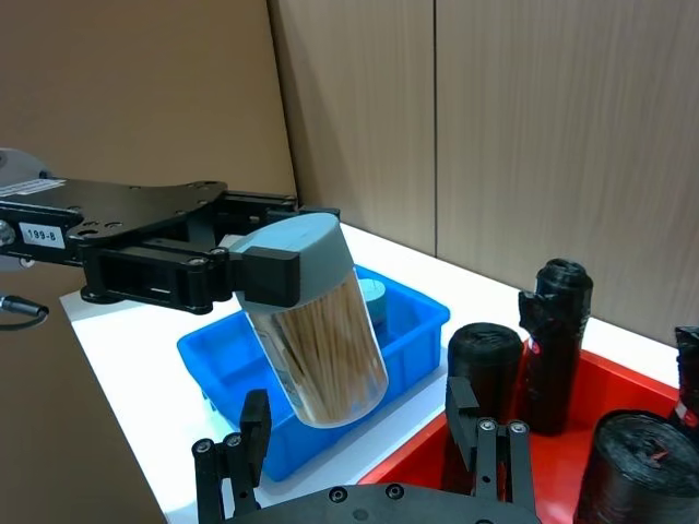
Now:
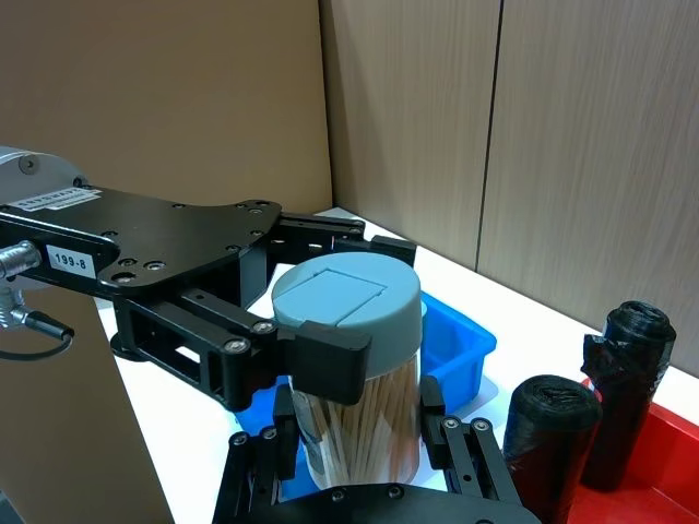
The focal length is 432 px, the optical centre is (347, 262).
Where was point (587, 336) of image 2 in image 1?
[520, 294]
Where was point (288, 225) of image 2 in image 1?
[231, 199]
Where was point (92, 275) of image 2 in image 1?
[61, 245]
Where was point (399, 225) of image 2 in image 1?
[362, 220]
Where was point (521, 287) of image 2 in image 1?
[477, 268]
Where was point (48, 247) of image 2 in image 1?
[21, 224]
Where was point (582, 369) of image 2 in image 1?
[520, 324]
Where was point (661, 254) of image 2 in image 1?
[593, 224]
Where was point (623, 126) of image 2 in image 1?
[549, 110]
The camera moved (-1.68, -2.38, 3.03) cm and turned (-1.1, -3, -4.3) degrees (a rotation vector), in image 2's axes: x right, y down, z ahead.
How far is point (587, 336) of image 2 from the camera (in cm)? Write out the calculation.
Match in image 1: (520, 294)
Lens distortion: small
Without the rotation = (520, 294) rotated by (1.1, 3, 4.3) degrees = (544, 300)
Shift in x = 544 - 587 = -43 px
Pixels from centre = 544 - 347 = 197 px
Depth = (focal length * move right - pixels from centre * move ahead) / shift = (432 * (-1.68) - 197 * 3.03) / (-43) = (-725.76 - 596.91) / (-43) = -1322.67 / (-43) = 30.8 cm
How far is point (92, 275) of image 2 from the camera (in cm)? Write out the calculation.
Match in image 1: (61, 245)
Lens distortion: small
Without the rotation = (61, 245) rotated by (1.1, 3, 4.3) degrees = (94, 217)
Shift in y = 217 - 275 = -58 px
Pixels from centre = 217 - 262 = -45 px
Depth = (focal length * move down - pixels from centre * move ahead) / shift = (432 * (-2.38) - (-45) * 3.03) / (-58) = (-1028.16 - (-136.35)) / (-58) = -891.81 / (-58) = 15.4 cm
